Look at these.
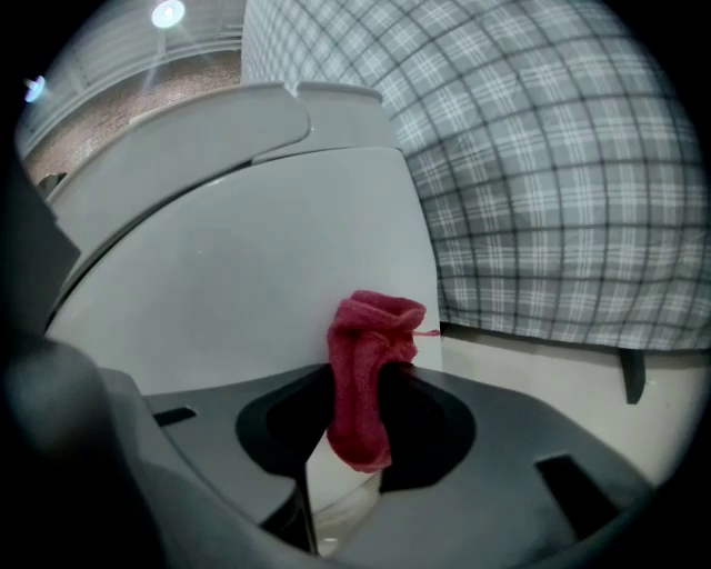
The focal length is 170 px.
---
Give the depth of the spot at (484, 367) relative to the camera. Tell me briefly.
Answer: 287 mm, roughly.
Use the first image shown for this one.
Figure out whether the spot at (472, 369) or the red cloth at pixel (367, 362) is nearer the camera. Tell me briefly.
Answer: The red cloth at pixel (367, 362) is the nearer one.
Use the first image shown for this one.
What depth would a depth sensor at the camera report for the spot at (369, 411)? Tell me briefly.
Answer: It's 86 mm away.
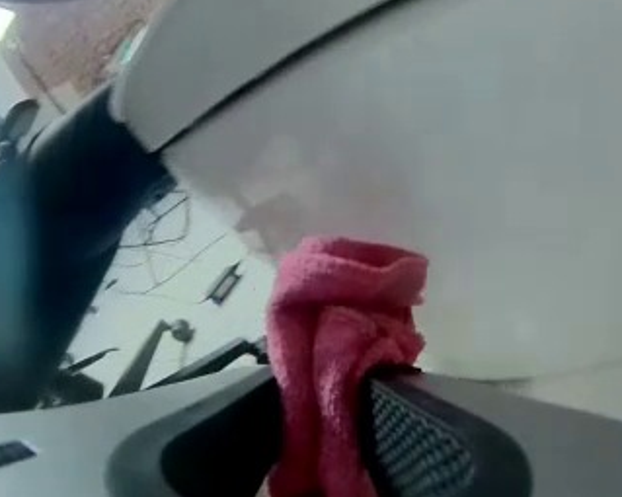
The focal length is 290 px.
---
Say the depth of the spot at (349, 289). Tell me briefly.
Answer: Roughly 103 mm from the viewpoint.
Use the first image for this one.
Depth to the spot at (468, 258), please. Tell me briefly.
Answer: Estimated at 279 mm.
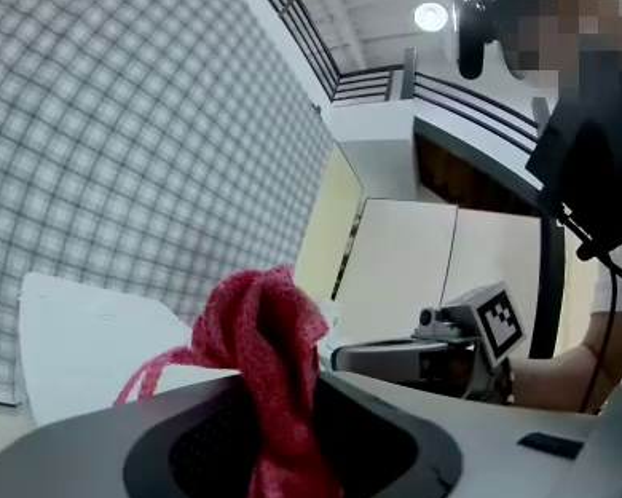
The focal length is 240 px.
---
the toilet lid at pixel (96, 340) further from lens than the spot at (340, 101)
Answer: no
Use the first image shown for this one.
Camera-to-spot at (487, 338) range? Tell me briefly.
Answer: Maybe 336 mm.
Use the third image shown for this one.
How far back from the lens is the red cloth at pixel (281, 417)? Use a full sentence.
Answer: The camera is 89 mm from the red cloth at pixel (281, 417).
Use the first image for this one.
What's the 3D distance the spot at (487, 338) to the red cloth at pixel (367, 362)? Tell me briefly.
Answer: About 408 mm, straight-line.
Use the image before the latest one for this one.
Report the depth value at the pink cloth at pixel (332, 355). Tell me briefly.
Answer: Close to 101 mm.
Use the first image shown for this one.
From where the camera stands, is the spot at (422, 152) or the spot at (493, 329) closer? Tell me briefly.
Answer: The spot at (422, 152) is nearer.
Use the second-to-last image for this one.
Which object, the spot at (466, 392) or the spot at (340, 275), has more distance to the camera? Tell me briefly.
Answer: Looks like the spot at (340, 275).
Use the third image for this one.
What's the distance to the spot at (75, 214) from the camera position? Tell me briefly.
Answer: Close to 480 mm.
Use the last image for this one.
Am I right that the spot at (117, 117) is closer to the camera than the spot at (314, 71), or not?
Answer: yes
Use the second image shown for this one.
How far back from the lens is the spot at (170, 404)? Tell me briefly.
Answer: I'd estimate 72 mm.
